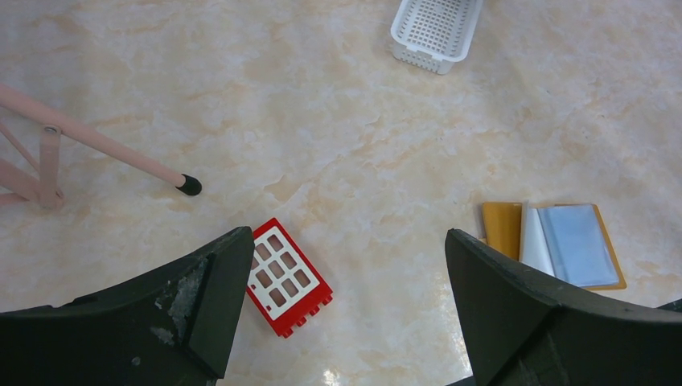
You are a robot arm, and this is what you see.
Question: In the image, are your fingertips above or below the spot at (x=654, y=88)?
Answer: The fingertips appear below the spot at (x=654, y=88) in the image.

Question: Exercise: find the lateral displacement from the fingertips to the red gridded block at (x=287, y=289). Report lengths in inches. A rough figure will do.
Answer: Probably 2 in to the left.

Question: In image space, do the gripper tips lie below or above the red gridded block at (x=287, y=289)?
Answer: The gripper tips appear above the red gridded block at (x=287, y=289) in the picture.

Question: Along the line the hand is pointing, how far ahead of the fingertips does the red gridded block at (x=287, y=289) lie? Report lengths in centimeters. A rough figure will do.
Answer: Around 6 cm to go.

